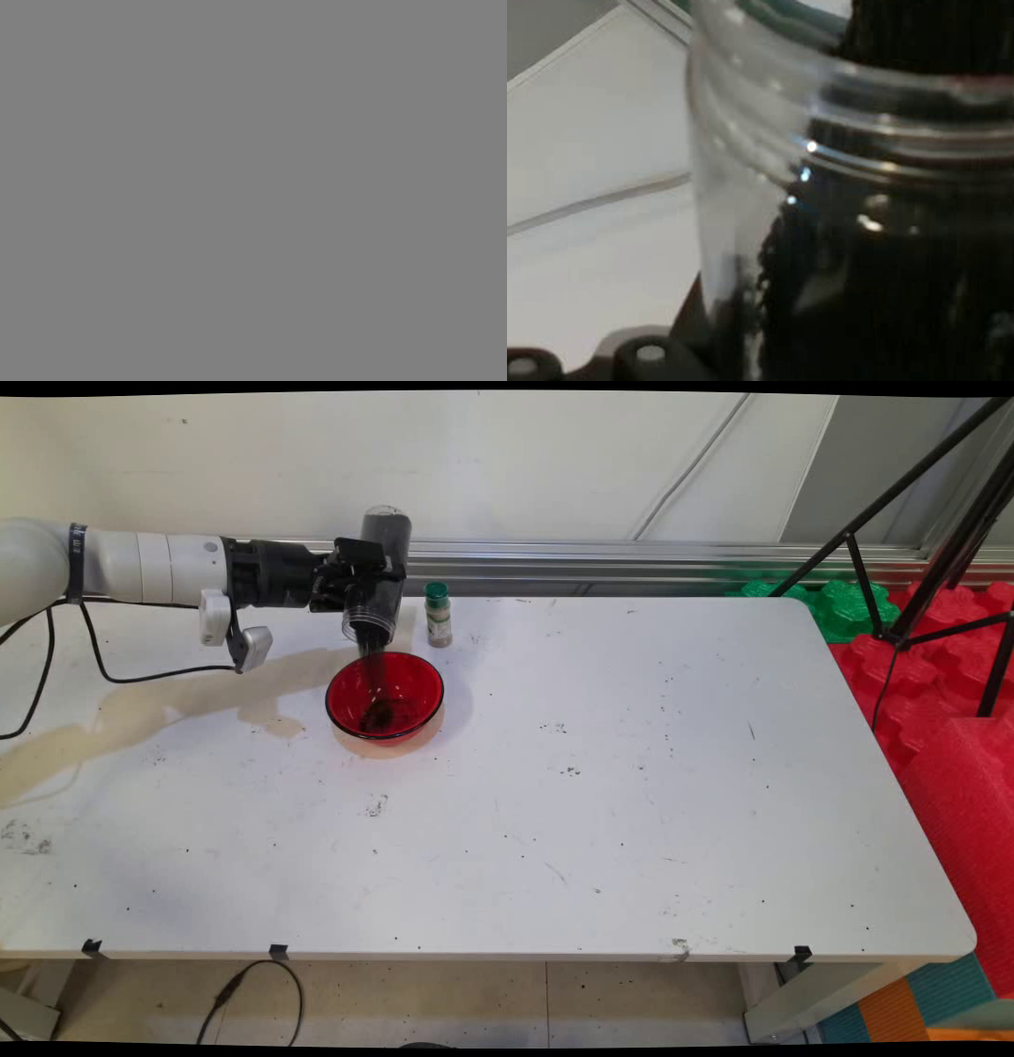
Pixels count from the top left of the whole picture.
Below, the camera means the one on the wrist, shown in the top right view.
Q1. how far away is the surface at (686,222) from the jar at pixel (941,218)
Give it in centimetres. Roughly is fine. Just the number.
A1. 65

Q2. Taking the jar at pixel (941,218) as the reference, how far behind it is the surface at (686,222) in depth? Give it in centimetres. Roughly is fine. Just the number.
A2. 64

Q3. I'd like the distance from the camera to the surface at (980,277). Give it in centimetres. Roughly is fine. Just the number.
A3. 12

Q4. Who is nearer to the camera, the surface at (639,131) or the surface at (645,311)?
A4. surface at (645,311)

